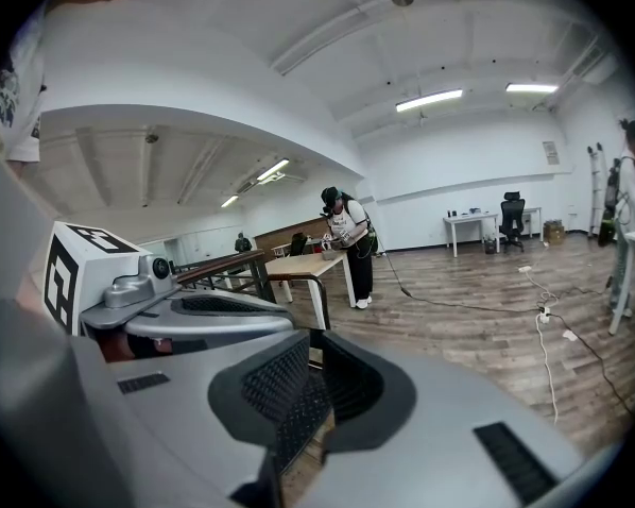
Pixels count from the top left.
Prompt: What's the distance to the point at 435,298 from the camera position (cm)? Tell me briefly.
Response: 167cm or so.

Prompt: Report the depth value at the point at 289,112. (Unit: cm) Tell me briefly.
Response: Depth: 160cm.

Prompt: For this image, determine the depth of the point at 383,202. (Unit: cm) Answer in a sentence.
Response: It's 405cm away.

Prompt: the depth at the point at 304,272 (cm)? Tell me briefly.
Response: 130cm, roughly.

